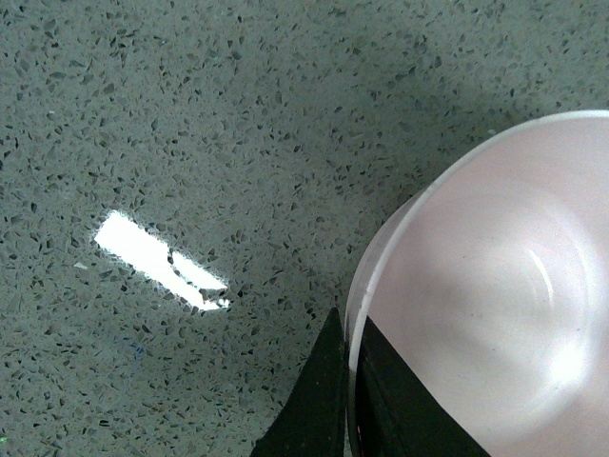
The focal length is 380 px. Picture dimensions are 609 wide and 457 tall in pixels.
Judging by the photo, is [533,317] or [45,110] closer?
[45,110]

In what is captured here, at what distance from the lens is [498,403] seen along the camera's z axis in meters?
0.135

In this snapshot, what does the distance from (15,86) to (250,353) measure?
0.361ft

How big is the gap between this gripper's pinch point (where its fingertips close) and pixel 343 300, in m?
0.028

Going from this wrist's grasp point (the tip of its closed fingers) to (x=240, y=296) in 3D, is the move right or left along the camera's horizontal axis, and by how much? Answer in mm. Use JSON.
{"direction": "left", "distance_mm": 29}

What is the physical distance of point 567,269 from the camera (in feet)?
0.437

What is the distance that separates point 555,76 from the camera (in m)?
0.131

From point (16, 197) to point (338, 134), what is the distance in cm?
10.2

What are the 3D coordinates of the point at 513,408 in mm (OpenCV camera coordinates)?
(75, 63, 135)

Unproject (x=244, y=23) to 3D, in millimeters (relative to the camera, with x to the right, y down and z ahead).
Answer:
(-19, -67, 119)

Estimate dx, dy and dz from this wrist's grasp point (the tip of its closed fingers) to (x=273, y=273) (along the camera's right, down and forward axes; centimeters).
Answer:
(-1.8, -0.9, 2.5)

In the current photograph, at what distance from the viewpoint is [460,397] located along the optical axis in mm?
133

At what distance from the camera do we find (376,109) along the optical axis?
0.411ft

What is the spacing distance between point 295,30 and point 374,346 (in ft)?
0.326

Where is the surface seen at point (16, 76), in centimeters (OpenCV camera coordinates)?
(-8.7, -4.7, 11.3)

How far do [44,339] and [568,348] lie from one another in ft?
0.590

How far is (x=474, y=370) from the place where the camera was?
0.441 ft

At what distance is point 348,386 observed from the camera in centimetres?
8.0

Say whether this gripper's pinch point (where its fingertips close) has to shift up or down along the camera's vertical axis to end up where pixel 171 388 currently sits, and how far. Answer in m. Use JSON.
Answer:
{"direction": "down", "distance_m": 0.029}

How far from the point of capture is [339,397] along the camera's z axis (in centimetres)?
6.8

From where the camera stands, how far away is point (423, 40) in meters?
0.126

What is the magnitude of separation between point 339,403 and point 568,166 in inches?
3.79

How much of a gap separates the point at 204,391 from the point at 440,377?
0.267ft
